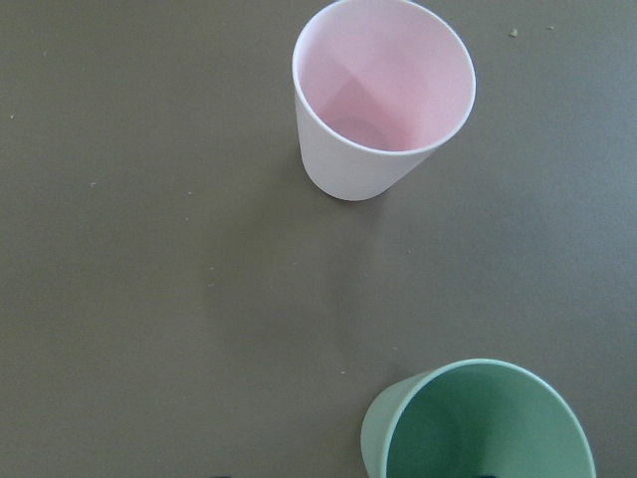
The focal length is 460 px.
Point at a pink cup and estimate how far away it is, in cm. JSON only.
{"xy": [383, 74], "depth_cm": 23.9}
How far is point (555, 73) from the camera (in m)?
0.300
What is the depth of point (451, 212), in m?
0.266
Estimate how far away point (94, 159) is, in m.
0.249
